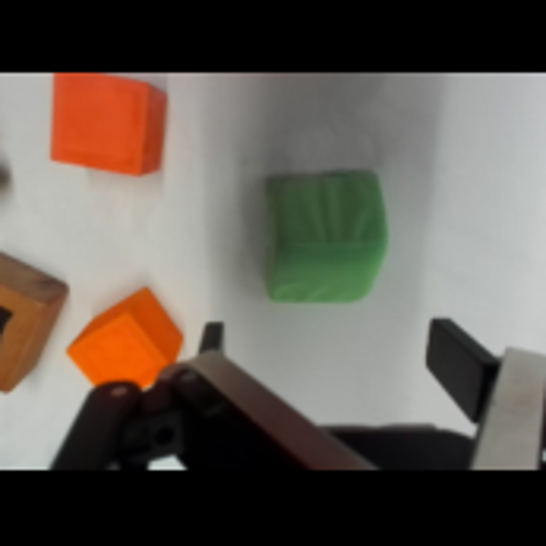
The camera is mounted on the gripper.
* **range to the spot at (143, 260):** 0.299 meters.
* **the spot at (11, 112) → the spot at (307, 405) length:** 0.331 meters.
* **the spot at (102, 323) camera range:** 0.266 meters.
